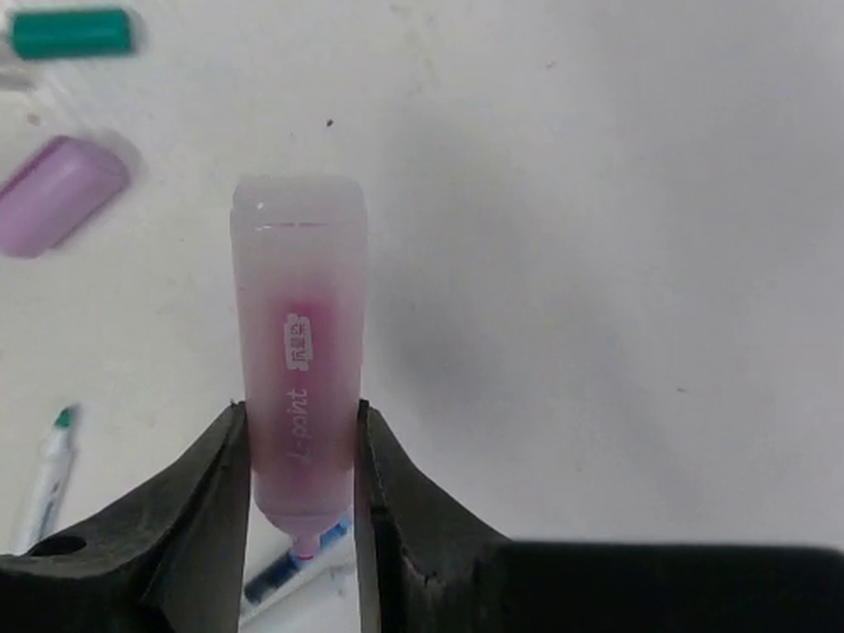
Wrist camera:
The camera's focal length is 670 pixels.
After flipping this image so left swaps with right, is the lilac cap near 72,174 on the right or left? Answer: Right
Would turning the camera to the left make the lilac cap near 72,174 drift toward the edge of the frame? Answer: No
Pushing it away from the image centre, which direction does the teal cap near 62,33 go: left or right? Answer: Left
